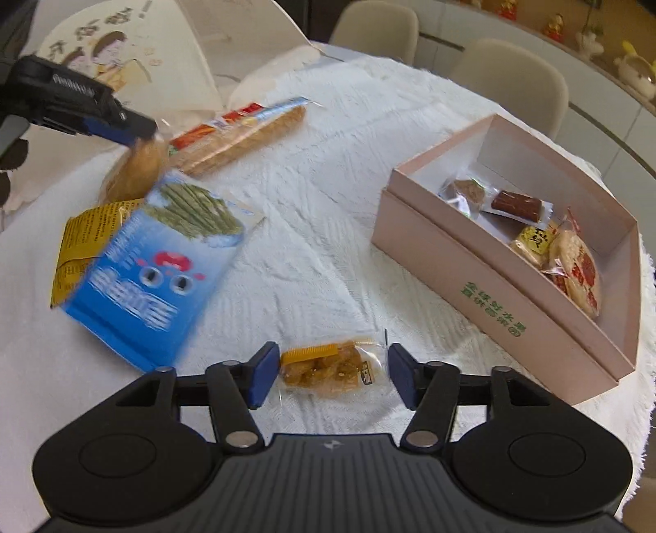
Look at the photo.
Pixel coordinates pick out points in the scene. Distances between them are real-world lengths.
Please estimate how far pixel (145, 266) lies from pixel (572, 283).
30.4 centimeters
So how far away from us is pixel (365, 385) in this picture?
16.4 centimeters
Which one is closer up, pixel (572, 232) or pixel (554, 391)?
pixel (554, 391)
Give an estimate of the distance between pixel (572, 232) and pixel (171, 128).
44.6 centimeters
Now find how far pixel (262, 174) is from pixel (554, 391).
29.6 centimeters
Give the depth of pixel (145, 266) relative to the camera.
17.0 centimeters
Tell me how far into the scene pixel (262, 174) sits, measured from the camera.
26.4 centimeters
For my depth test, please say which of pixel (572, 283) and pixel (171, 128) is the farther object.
pixel (171, 128)
